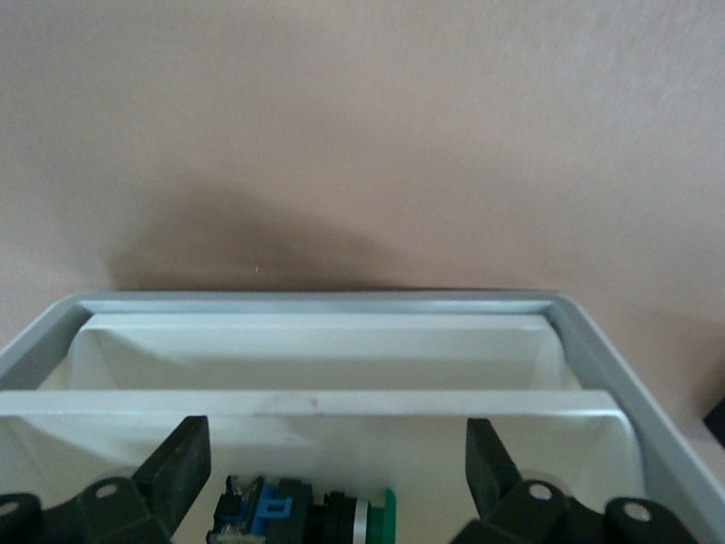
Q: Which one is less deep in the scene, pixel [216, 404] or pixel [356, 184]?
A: pixel [216, 404]
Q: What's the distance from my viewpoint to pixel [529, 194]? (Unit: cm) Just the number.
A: 21.7
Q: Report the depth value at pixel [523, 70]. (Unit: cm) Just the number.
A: 18.9
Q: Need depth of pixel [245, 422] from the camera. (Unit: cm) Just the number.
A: 16.9
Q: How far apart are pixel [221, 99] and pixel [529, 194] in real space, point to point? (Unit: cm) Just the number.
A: 15.3
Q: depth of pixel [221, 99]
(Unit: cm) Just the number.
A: 19.9
